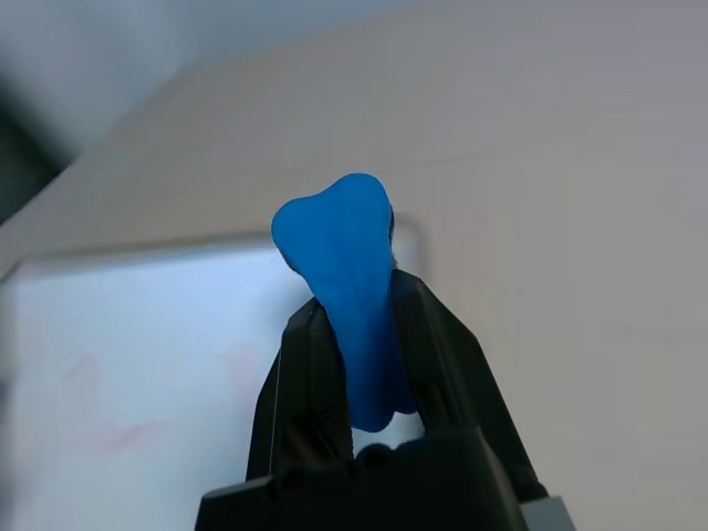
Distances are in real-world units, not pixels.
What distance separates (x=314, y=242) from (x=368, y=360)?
3.7cm

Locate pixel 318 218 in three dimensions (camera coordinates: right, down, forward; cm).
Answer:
(-0.9, -1.4, 13.0)

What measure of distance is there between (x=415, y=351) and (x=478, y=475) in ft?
0.118

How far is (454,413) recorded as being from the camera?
3.20 inches

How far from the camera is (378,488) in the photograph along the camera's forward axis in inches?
2.54

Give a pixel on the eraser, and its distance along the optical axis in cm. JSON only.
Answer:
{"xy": [344, 299], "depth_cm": 12.1}

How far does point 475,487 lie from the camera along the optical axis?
0.060m

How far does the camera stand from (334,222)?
0.423 ft

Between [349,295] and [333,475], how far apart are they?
59 millimetres

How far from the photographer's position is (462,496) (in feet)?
0.196

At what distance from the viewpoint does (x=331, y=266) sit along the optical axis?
12.3 centimetres

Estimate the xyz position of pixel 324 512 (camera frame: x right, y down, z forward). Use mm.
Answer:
(-3, 37, 65)

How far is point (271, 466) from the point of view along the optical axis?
0.276 ft

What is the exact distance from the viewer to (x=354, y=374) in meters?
0.119
